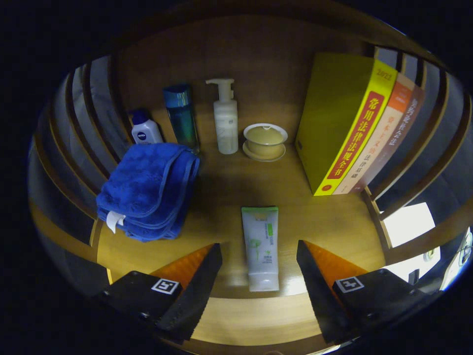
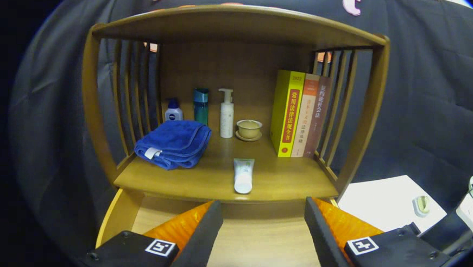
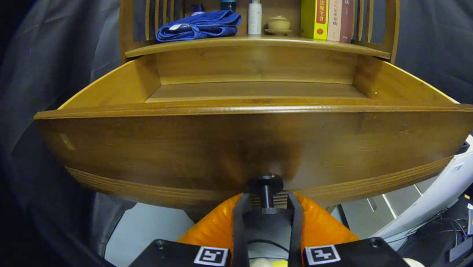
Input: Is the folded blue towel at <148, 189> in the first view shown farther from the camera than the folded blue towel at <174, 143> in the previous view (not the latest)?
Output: No
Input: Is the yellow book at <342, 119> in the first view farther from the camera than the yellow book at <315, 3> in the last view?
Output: No
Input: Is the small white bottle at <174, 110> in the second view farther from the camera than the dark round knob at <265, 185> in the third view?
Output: Yes
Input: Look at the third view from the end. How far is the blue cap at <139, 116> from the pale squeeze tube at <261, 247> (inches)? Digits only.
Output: 14
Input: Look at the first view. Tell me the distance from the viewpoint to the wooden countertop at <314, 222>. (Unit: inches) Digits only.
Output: 9
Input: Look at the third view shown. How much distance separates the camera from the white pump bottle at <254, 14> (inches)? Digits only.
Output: 21
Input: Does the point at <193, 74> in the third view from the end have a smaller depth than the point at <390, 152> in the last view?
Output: No
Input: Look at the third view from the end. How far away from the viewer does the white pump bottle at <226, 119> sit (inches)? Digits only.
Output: 11
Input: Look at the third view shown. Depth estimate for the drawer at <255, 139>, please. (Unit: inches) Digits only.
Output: 5
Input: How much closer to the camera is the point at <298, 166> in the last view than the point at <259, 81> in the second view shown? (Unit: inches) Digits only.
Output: 18
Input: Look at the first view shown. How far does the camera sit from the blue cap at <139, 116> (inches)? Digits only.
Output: 11
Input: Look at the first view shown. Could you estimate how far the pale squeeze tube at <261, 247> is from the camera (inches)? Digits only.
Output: 8
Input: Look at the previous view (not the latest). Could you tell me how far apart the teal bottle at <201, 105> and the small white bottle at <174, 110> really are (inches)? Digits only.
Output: 4
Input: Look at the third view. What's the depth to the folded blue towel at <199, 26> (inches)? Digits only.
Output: 15
